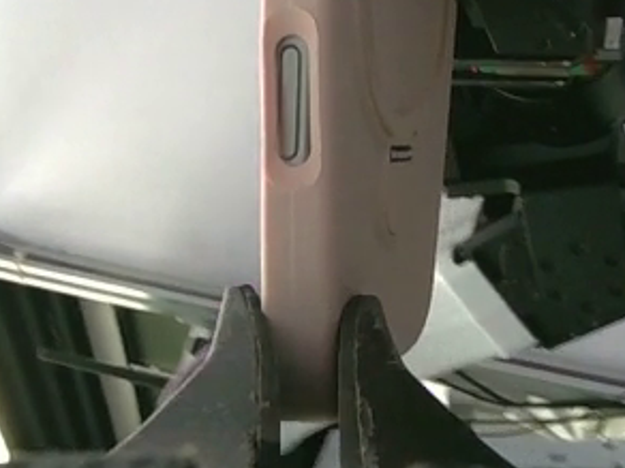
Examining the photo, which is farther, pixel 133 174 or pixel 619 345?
pixel 133 174

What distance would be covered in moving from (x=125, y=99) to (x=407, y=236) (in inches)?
25.90

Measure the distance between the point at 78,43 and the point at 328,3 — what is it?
0.679 m

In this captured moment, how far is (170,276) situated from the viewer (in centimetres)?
92.4

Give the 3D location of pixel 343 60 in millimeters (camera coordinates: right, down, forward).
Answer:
(5, -27, 129)

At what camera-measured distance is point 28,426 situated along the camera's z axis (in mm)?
3431

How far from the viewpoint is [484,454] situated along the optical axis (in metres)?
0.080

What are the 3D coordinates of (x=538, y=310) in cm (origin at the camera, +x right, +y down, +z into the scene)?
(9.1, 3.1, 34.0)

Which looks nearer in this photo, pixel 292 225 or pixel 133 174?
pixel 292 225

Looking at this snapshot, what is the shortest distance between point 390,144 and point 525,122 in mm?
176

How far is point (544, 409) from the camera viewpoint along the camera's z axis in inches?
30.27

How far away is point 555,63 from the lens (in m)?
0.202

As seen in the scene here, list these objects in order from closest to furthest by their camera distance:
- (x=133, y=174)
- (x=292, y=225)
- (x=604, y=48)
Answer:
(x=292, y=225) < (x=604, y=48) < (x=133, y=174)

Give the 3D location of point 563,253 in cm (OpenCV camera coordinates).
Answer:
(9.7, 0.7, 32.2)

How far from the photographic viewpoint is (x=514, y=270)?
0.333m

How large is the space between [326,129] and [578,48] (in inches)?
3.57

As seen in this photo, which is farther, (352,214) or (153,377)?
(153,377)

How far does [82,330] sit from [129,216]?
292.3cm

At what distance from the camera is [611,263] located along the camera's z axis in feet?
1.045

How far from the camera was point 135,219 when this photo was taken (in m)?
0.881

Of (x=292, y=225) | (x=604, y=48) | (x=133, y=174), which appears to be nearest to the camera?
(x=292, y=225)

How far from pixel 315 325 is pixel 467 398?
670 millimetres

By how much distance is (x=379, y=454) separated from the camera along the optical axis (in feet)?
0.258
